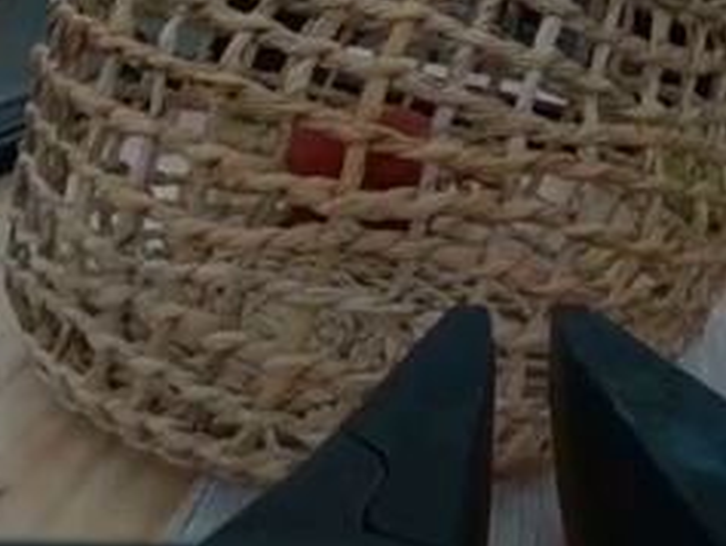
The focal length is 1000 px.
The real-world distance between the surface at 534,280 and the surface at 246,96 is approximately 0.096 meters.
Measured from the camera, the surface at 485,289 is 0.286 meters away.
As far as I can tell, the surface at 329,289 is 0.291 meters from the camera.
The camera depth at the surface at 632,544 is 0.078 meters.
The distance from the camera to the surface at 534,280 comes out to 0.285 meters.
The surface at 246,96 appears at a camera distance of 0.267 meters.
Seen from the camera, the surface at 163,529 lies at a depth of 0.340 meters.
The distance separating the surface at 62,277 and the surface at 485,289 is roughly 0.134 meters.
